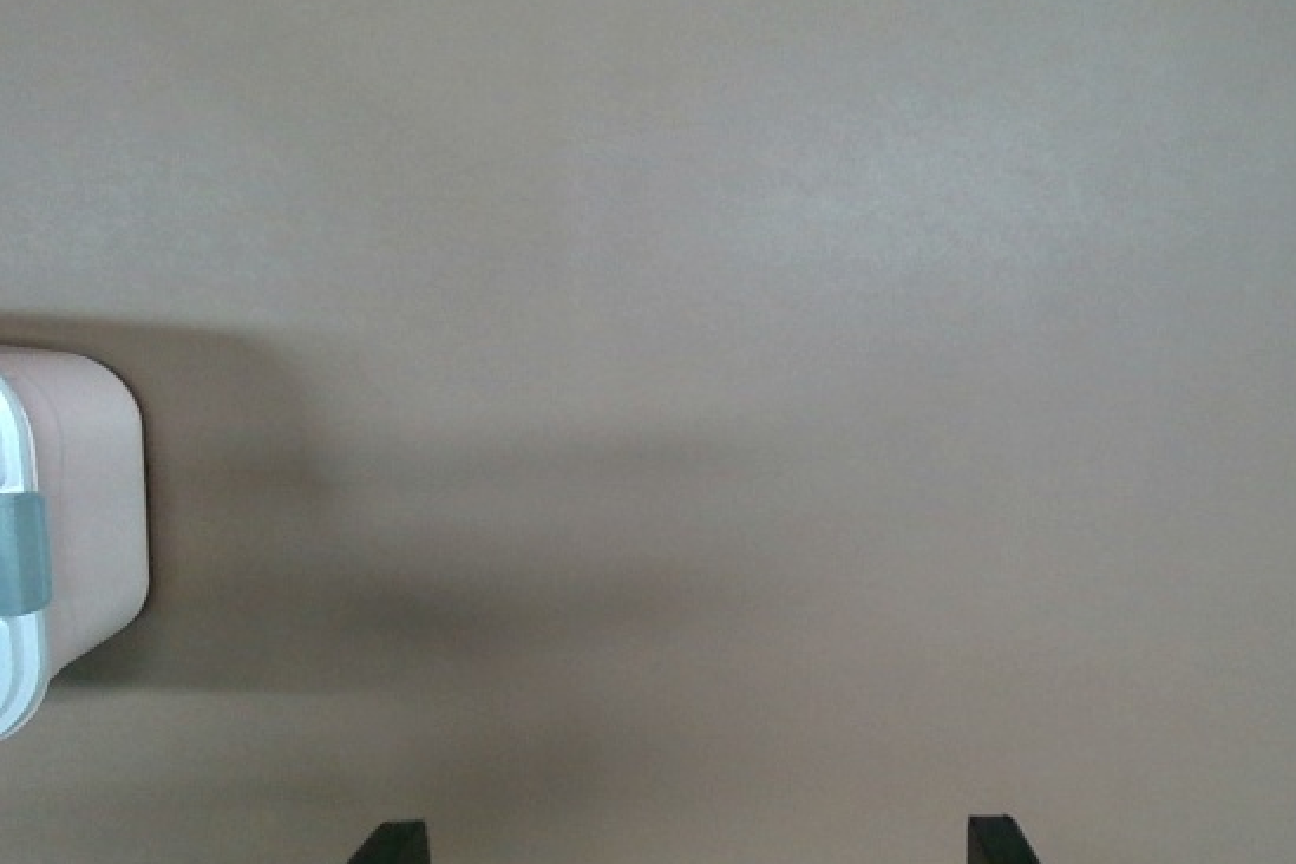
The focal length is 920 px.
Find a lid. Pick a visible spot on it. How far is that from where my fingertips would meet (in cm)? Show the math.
Where the fingertips would meet: pixel (700, 834), depth ≈ 16.4 cm
Lid: pixel (24, 511), depth ≈ 48.4 cm
Ahead = object depth - fingertip depth = 48.4 - 16.4 = 32.0 cm
Right of the fingertips ≈ -38.3 cm
Down from the fingertips ≈ -5.5 cm
Straight-line distance = √(ahead² + right² + down²) = √(32.0² + (-38.3)² + (-5.5)²) = 50.2 cm
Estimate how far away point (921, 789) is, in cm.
66.3
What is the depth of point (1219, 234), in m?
0.582
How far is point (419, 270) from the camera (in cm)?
59.3
